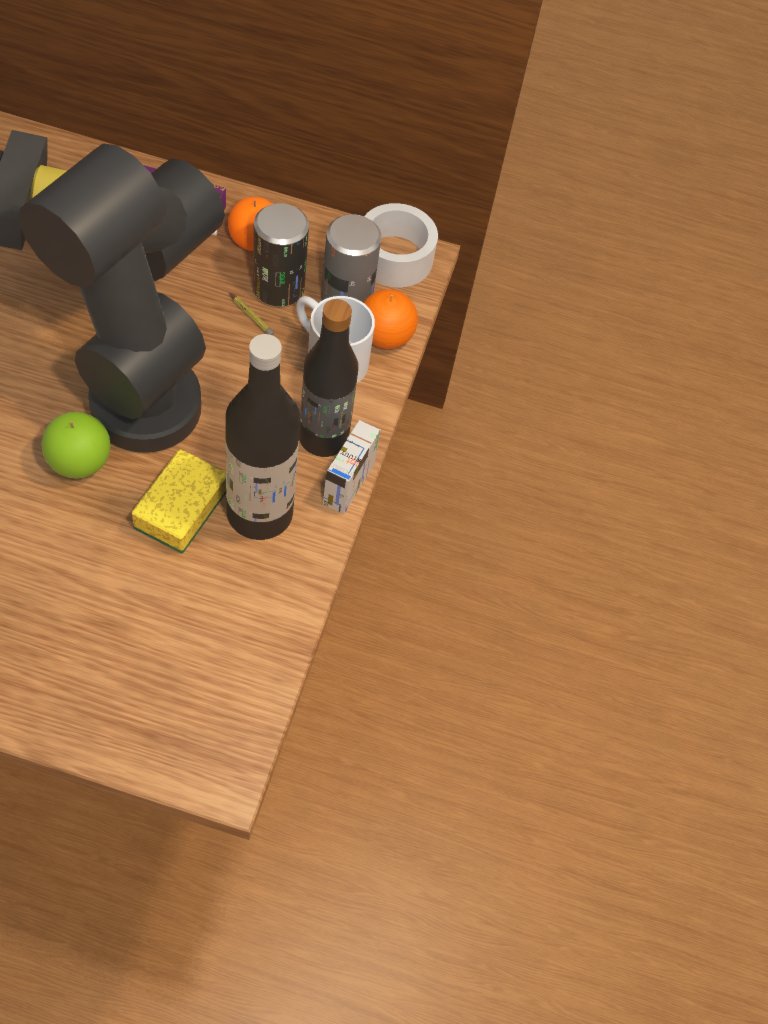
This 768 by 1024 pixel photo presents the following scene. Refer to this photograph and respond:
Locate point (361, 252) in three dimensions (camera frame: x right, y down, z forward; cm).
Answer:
(-2.7, -30.8, 149.3)

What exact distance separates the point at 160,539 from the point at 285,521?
13.9 centimetres

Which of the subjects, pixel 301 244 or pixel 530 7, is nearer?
pixel 301 244

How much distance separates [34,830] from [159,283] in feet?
2.901

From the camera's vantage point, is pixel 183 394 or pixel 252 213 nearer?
pixel 183 394

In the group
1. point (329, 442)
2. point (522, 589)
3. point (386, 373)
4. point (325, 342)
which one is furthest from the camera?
point (522, 589)

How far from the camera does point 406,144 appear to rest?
6.242 feet

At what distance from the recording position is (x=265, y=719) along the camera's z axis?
1309mm

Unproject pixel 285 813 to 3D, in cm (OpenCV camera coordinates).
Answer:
(-15.5, 47.5, 198.4)

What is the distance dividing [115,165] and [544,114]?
1851mm

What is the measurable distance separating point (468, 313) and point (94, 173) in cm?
140.5

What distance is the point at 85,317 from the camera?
1553 millimetres

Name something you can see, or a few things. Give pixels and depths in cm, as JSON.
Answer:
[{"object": "box", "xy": [351, 466], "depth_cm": 139.5}, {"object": "can", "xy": [280, 254], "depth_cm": 150.5}]

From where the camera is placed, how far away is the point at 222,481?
4.631 ft

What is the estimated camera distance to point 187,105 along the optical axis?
6.447ft

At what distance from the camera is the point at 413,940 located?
190.5cm

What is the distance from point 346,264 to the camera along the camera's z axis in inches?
59.34

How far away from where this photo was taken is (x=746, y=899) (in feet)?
6.526
